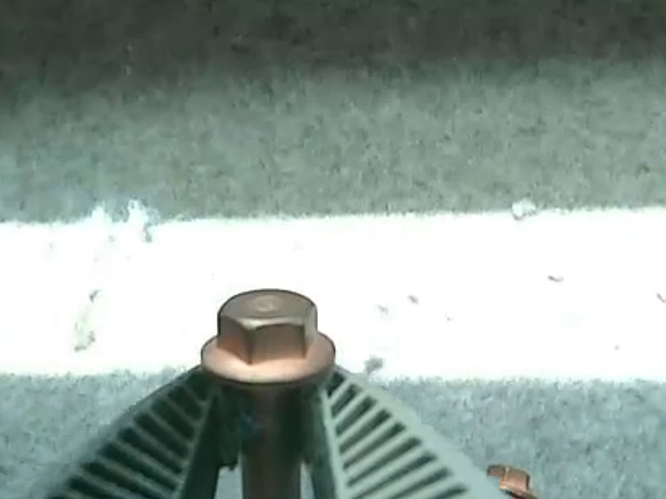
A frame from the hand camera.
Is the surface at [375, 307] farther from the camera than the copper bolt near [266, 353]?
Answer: Yes.
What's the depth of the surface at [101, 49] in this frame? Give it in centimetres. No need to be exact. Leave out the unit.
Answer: 36
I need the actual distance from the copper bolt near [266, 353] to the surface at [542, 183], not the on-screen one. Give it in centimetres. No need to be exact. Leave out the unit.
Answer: 24
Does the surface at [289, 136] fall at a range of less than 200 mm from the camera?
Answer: No.
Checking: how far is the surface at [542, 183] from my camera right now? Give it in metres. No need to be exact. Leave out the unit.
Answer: 0.33
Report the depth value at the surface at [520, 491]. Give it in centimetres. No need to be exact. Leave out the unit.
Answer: 25
